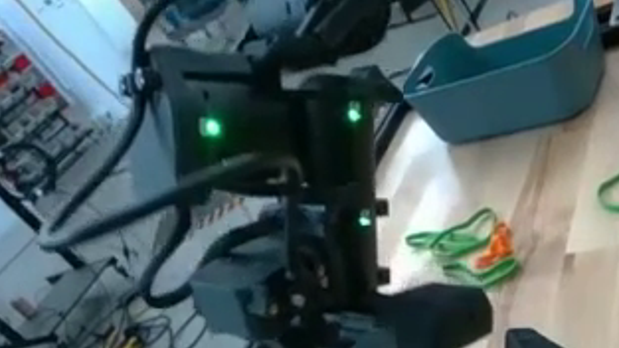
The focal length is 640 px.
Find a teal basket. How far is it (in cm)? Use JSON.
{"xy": [503, 87], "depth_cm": 62.5}
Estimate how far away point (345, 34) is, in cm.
33.3
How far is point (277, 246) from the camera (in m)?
0.331
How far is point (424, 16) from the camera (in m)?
3.969
